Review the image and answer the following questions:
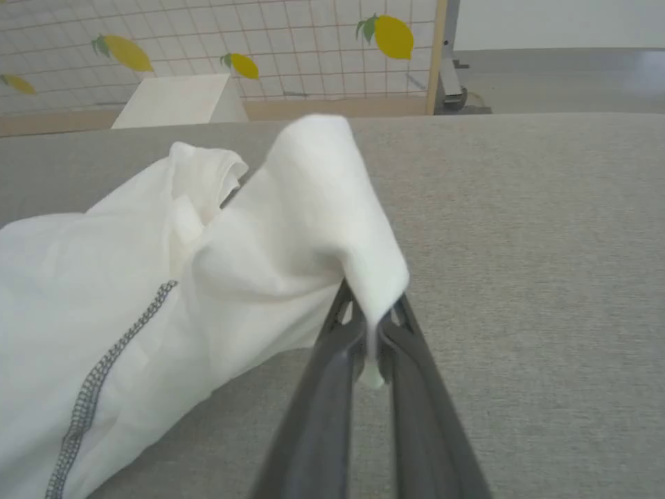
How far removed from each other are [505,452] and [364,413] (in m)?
0.075

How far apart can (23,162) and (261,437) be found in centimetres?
37.0

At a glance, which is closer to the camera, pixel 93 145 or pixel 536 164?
pixel 536 164

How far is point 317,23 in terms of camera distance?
0.683m

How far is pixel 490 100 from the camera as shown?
34.26 inches

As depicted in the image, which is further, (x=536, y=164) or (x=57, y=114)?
(x=57, y=114)

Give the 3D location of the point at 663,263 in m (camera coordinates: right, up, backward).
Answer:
(0.222, -0.010, -0.209)

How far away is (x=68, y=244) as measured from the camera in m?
0.230

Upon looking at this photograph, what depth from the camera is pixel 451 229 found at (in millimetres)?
238

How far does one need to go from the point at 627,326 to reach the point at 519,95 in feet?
2.878

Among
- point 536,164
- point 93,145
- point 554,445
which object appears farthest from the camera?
point 93,145

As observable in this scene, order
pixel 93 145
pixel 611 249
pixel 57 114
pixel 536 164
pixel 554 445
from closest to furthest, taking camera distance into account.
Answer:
pixel 554 445 → pixel 611 249 → pixel 536 164 → pixel 93 145 → pixel 57 114

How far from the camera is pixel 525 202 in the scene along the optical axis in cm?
24.6

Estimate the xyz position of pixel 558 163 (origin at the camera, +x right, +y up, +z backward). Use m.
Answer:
(0.186, 0.071, -0.266)

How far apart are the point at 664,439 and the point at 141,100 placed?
98.0 centimetres

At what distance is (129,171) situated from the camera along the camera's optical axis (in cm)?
31.3

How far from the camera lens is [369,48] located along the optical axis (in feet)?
2.338

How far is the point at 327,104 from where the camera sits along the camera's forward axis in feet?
2.776

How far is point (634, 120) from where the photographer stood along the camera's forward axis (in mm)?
293

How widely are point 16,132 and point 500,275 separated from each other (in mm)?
1360

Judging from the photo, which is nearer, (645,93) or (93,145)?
(93,145)

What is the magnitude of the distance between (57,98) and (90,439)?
1.058 m

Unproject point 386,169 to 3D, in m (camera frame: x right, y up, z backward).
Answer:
(0.044, 0.065, -0.277)
